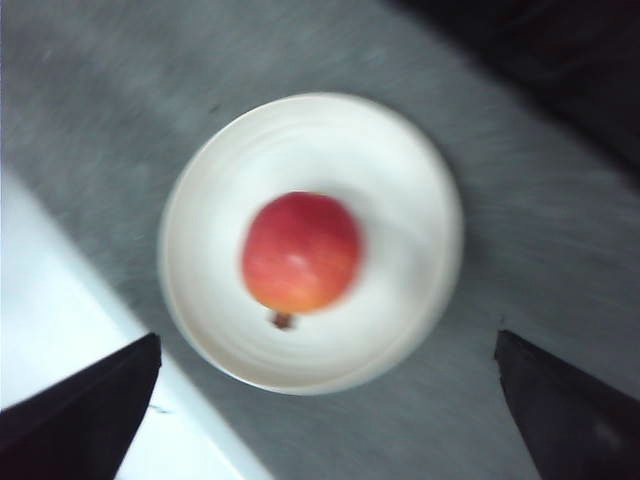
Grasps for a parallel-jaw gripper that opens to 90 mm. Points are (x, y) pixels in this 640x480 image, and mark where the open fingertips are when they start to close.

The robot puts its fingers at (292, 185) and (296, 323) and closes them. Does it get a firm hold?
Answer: Yes

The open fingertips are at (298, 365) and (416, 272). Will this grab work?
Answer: No

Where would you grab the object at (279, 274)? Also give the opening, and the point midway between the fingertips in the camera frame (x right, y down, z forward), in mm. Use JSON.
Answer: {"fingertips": [[245, 301], [353, 203]], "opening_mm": 90, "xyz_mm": [-18, 9, 277]}

